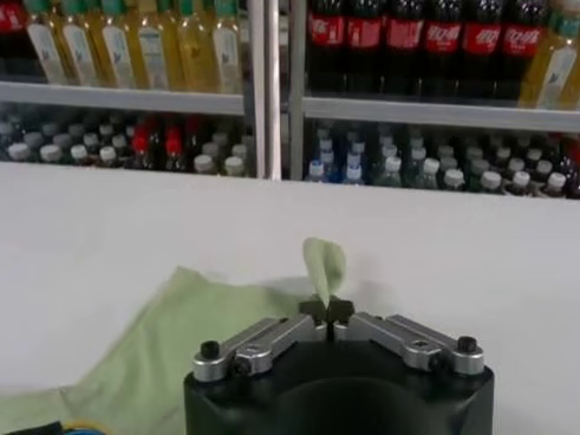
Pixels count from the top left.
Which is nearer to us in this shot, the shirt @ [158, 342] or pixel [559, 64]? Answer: Looks like the shirt @ [158, 342].
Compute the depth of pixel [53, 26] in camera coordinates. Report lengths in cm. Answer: I'd say 77.6 cm.
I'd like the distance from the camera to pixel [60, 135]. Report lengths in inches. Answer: Pixel [60, 135] sits about 38.3 in away.
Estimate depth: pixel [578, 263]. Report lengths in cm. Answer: Approximately 25.3 cm.
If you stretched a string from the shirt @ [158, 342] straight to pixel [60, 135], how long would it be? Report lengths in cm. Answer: About 94.1 cm, straight-line.
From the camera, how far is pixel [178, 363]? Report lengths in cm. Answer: About 19.5 cm from the camera.
